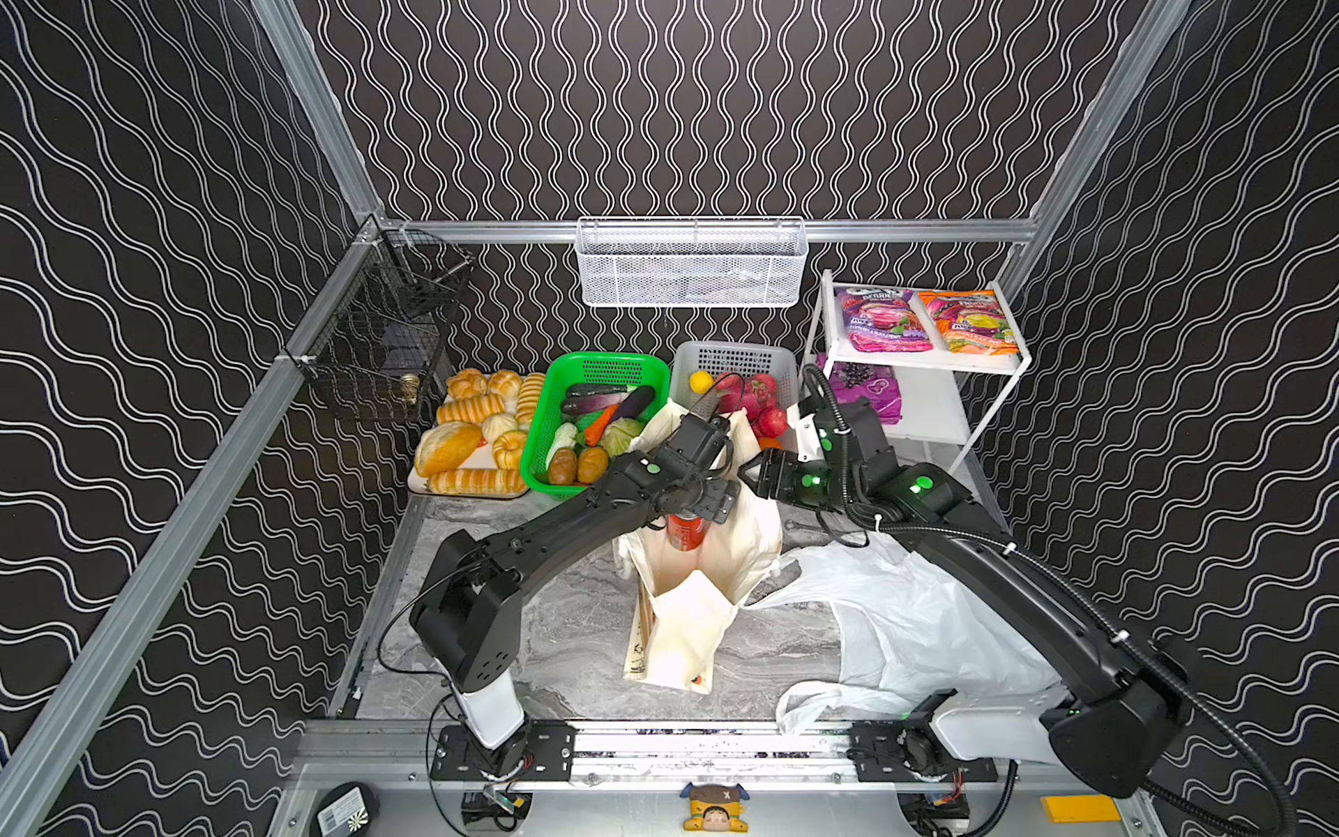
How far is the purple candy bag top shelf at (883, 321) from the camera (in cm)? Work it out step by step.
Edges: (844, 321), (922, 321)
True size ~ 12.0 cm
Apparent size = 922 - 844 = 78 px
Focal length ~ 520 px
Distance = focal length * true size / apparent size = 520 * 12.0 / 78 = 80.0 cm
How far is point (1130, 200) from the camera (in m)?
0.77
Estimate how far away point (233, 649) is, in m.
0.65
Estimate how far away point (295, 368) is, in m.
0.71
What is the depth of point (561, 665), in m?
0.84
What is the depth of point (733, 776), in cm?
75.0
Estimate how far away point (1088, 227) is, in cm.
84.5
